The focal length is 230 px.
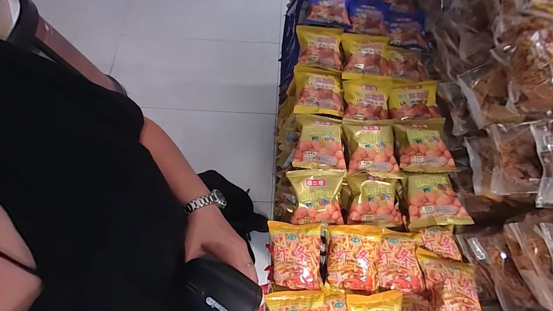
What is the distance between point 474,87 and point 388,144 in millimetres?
142

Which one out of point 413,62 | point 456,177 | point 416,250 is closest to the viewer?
point 416,250

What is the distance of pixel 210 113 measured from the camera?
1.550m

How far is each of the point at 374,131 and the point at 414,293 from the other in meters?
0.229

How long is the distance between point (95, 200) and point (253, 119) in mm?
1228

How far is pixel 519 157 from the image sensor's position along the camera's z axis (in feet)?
0.935

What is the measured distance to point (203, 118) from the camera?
1555mm

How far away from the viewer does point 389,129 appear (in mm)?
372

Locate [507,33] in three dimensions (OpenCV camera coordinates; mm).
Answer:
(296, -156, 300)

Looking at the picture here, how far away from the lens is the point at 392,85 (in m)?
0.406

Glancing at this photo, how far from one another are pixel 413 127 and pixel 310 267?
27.0cm

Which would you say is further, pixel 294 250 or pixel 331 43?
pixel 331 43

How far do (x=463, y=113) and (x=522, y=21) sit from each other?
128 millimetres

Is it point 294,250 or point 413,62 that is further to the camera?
point 413,62

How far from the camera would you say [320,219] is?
34.0 centimetres

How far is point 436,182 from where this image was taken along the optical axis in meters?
0.347

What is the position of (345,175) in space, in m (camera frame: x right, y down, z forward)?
(0.105, 0.030, 0.355)

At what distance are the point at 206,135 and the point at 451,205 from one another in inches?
57.62

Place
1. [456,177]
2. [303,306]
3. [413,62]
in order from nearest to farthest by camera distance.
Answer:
1. [303,306]
2. [456,177]
3. [413,62]

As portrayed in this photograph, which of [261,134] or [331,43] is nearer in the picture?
[331,43]

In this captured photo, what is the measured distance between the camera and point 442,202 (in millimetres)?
335

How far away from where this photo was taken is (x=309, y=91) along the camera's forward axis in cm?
38.2

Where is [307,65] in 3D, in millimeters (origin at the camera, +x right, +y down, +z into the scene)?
(54, -155, 404)
